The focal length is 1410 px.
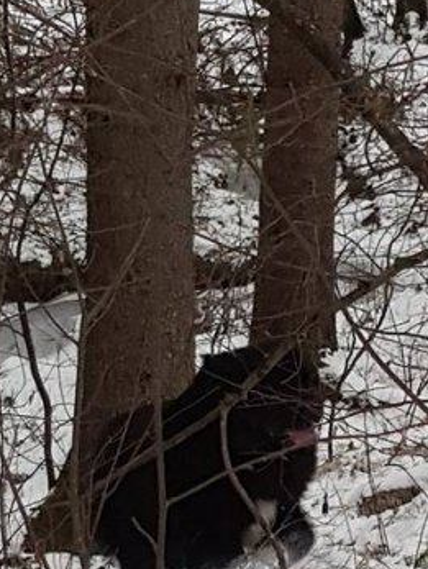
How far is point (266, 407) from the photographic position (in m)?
6.30

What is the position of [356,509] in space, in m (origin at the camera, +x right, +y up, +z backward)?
(0.79, -1.24, -7.81)

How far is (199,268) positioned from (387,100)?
8.51 meters

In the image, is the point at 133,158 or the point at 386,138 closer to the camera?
the point at 386,138

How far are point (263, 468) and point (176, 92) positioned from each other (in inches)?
77.5

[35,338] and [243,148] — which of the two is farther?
[35,338]

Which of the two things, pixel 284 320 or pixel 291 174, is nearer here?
pixel 284 320

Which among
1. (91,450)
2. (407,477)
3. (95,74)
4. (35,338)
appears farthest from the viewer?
(35,338)

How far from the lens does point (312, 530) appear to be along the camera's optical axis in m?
6.84

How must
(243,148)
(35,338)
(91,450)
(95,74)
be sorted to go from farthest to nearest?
(35,338) > (91,450) > (95,74) > (243,148)

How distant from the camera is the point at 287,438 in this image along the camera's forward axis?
6206mm

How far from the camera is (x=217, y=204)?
55.3 ft

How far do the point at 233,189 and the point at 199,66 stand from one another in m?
9.95

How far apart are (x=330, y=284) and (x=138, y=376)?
82.9 inches

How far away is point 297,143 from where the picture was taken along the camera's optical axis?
9756 mm

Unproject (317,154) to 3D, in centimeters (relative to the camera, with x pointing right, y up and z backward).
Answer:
(71, 89, -991)

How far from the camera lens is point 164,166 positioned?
280 inches

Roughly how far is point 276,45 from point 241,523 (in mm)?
4464

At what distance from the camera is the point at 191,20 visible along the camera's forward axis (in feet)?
23.6

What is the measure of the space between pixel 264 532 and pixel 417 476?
259cm

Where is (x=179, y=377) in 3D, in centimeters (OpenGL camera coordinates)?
(-18, -48, -732)

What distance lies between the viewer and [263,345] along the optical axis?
7135 millimetres

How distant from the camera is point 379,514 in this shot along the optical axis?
7.54 meters
